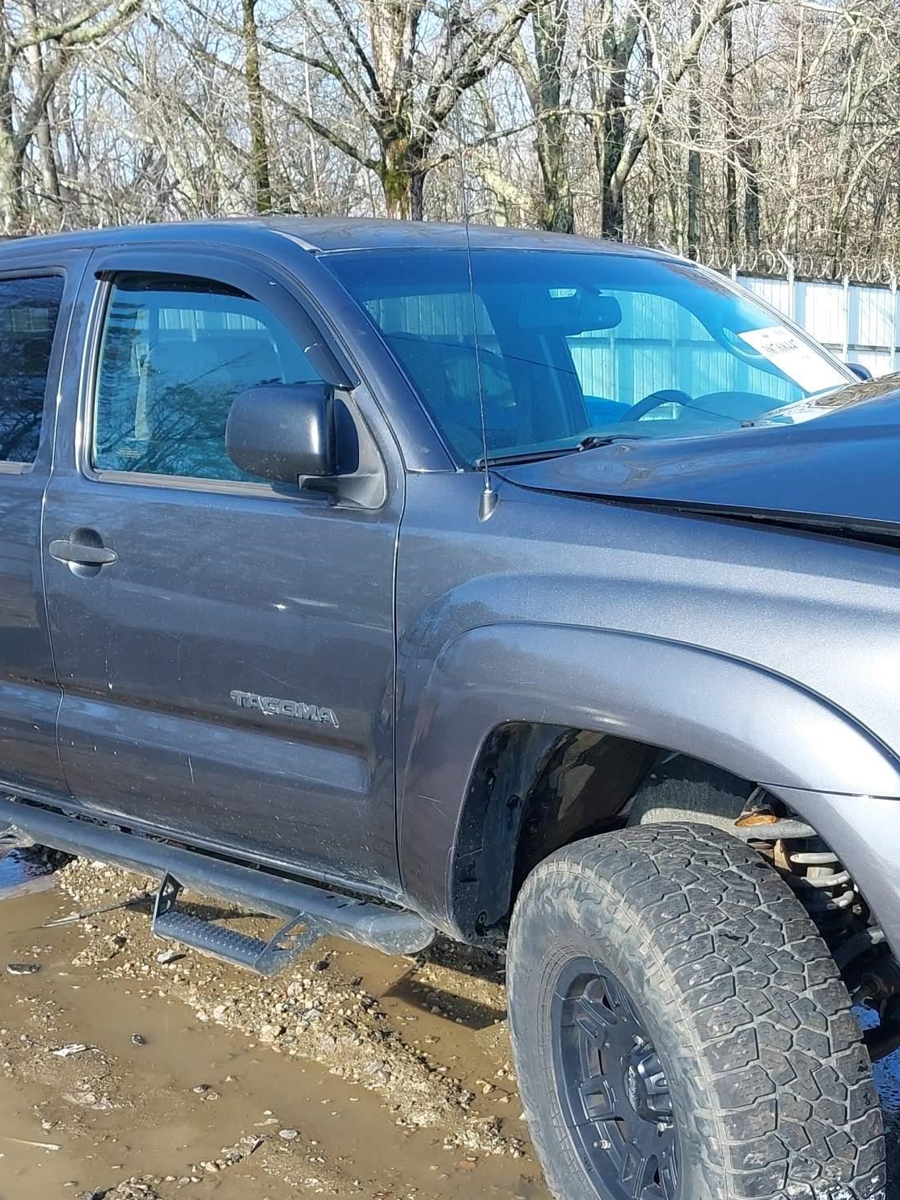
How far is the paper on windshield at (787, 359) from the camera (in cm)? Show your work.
Edges: (738, 334), (849, 381)
Actual size ≈ 30.1 cm
Apparent size = √((849 - 738)² + (381 - 334)²) = 121 px
Focal length ≈ 1560 px
Distance = focal length × actual size / apparent size = 1560 × 30.1 / 121 = 388.1 cm
